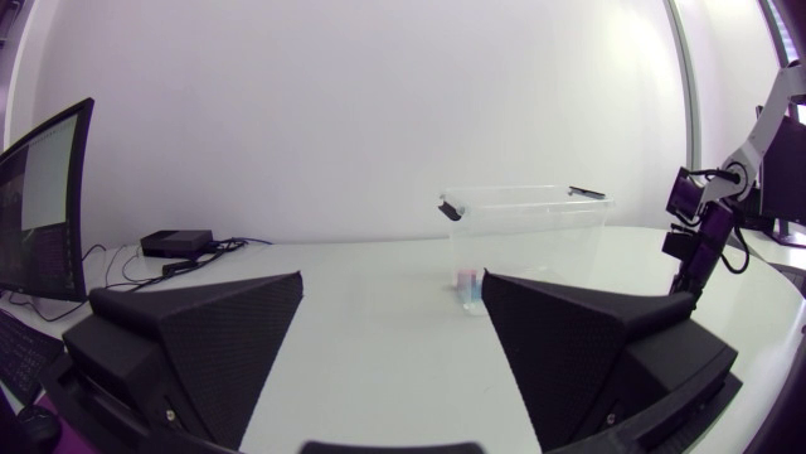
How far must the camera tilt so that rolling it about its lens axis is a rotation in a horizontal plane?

roughly 75°

